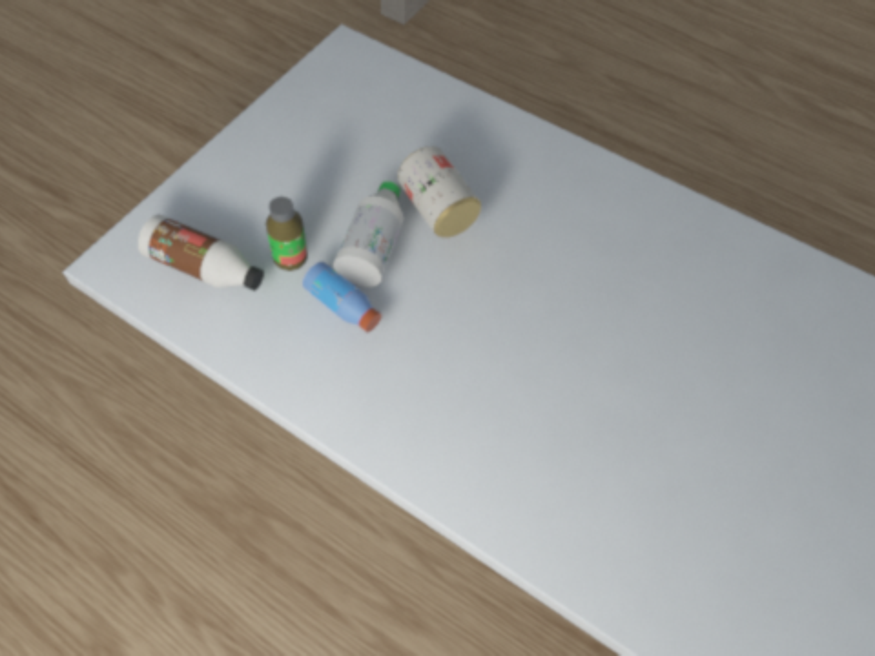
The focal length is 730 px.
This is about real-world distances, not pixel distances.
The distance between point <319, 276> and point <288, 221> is 0.078 meters.
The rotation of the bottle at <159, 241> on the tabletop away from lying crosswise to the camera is 24°.
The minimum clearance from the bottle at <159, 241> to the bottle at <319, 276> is 0.052 meters.
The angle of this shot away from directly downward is 31°.
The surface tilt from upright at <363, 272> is 1°.
